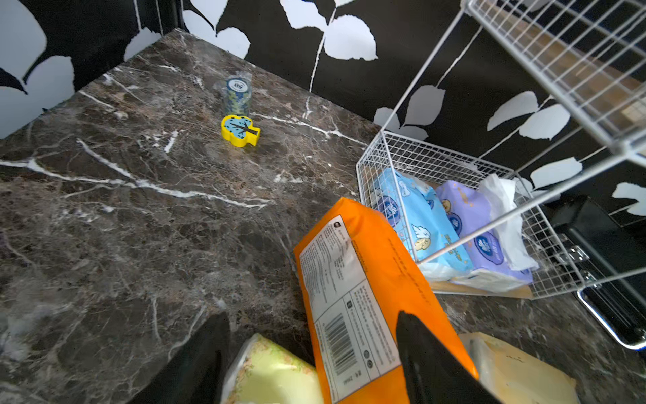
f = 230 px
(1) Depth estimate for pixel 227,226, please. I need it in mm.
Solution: 270
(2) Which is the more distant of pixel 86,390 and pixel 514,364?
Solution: pixel 514,364
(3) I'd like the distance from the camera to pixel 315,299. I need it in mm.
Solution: 221
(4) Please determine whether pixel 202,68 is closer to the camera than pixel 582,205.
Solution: Yes
